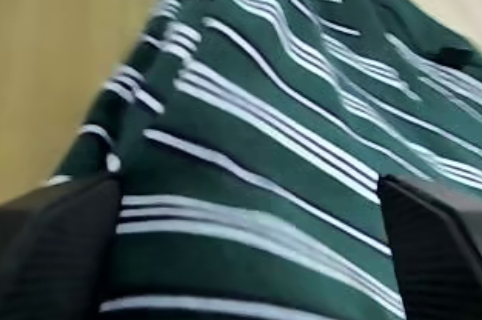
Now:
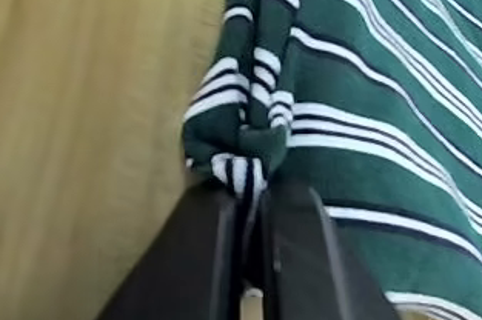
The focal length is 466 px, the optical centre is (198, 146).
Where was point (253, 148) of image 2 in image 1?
moved
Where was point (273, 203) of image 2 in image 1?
on the gripper
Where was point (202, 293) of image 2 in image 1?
on the gripper
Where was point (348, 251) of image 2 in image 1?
on the gripper
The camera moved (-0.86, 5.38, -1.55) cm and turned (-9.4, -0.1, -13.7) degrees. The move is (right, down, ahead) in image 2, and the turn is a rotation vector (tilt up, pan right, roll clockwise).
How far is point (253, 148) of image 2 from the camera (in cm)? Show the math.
Same point in image 1: it moved, so can't triangulate
Estimated depth ≈ 9.6 cm
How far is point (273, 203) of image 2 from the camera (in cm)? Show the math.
Same point in image 1: it moves with the camera, so can't triangulate
Estimated depth ≈ 7.7 cm
